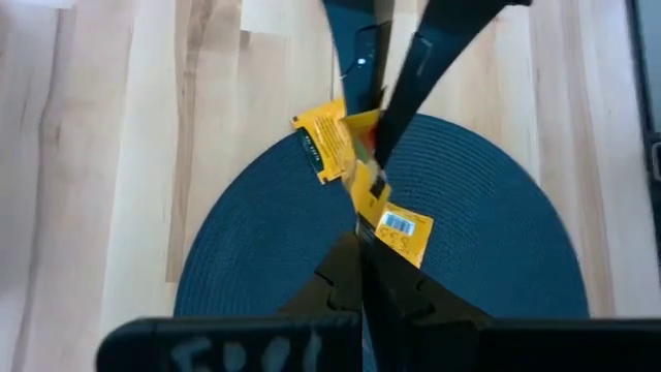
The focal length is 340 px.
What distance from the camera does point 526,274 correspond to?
0.323 metres

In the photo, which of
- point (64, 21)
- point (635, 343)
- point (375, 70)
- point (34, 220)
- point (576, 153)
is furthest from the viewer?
point (576, 153)

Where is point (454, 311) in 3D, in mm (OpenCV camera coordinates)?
(22, 22, 60)

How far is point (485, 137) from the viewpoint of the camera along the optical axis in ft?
1.107

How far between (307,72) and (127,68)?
0.498 ft

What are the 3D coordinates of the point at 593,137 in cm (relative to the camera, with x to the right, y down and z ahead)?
(28.7, -5.7, 36.5)

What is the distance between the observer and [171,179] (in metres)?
0.272

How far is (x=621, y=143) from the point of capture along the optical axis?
372mm

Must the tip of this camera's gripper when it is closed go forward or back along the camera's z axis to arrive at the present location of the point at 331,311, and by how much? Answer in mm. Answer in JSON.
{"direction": "back", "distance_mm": 49}

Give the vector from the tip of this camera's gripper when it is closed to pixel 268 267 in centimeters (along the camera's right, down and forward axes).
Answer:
(-6.4, 4.5, 16.6)

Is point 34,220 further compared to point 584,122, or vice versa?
point 584,122

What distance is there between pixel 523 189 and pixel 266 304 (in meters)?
0.270

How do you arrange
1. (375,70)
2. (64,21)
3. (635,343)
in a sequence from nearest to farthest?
(635,343), (375,70), (64,21)

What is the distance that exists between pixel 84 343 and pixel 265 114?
0.736 feet

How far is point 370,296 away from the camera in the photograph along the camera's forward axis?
87 mm

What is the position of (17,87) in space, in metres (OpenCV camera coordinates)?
(-0.247, -0.080, 0.259)

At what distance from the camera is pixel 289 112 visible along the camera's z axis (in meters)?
0.300

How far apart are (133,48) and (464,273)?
13.89 inches

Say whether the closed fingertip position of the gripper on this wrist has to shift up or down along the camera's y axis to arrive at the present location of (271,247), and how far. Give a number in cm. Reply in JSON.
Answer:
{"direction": "down", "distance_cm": 2.9}

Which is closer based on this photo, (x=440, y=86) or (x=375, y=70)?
(x=375, y=70)

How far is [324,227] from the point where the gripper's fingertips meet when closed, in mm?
181

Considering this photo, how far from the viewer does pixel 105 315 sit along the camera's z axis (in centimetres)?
24.9

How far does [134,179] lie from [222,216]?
0.075 meters

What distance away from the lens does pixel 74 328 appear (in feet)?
0.799

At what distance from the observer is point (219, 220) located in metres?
0.273

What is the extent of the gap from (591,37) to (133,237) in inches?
20.50

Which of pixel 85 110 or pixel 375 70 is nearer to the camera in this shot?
pixel 375 70
